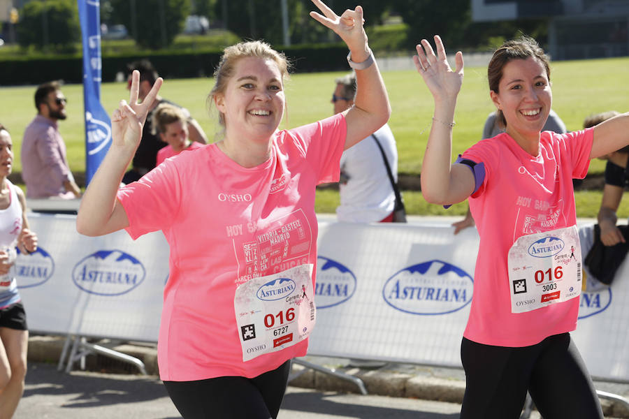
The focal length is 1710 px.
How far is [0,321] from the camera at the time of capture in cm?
920

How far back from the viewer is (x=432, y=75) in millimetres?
5803

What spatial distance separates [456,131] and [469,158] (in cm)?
3351

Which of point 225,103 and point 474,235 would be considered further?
point 474,235

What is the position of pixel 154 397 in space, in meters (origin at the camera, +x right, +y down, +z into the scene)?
(-1.08, 1.28, 11.63)

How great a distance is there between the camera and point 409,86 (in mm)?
79393

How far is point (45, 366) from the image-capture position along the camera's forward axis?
530 inches

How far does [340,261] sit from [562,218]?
17.7ft

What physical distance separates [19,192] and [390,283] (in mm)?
2807

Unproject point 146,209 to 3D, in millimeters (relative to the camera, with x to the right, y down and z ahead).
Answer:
(-546, 1, 5559)

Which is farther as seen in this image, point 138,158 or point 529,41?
point 138,158

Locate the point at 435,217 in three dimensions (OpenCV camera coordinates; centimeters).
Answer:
(152, 10, 2151)

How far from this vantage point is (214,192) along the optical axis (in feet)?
18.8

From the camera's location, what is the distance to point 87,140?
49.9 feet

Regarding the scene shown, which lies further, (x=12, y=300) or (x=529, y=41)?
(x=12, y=300)

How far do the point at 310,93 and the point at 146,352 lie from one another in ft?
211

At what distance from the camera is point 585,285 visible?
413 inches

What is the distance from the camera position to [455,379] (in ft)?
37.3

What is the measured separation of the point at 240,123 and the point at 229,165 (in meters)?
0.16

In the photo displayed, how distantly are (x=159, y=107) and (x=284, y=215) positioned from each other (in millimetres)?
9010

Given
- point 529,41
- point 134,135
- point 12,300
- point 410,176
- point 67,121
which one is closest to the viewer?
point 134,135

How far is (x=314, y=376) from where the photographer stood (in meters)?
12.0

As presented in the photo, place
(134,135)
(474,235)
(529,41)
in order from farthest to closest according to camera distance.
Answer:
(474,235) > (529,41) > (134,135)
